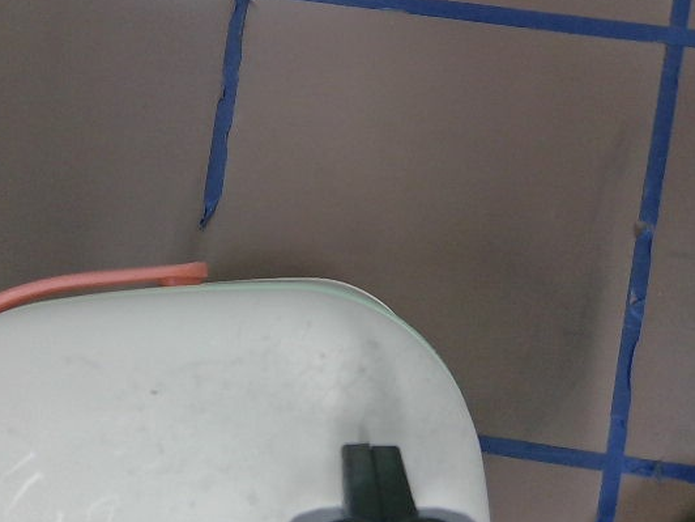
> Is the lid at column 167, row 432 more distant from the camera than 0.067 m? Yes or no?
Yes.
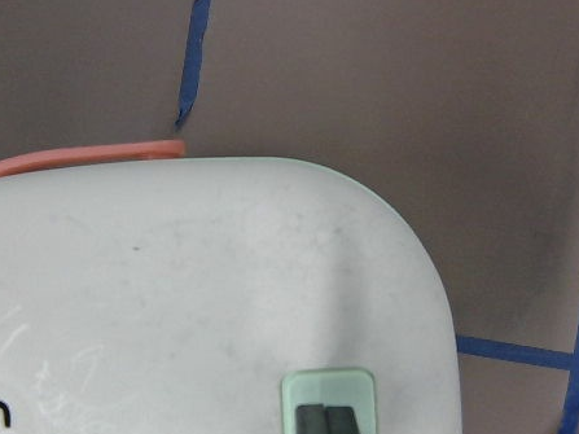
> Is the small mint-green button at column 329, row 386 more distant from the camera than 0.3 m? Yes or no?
No.
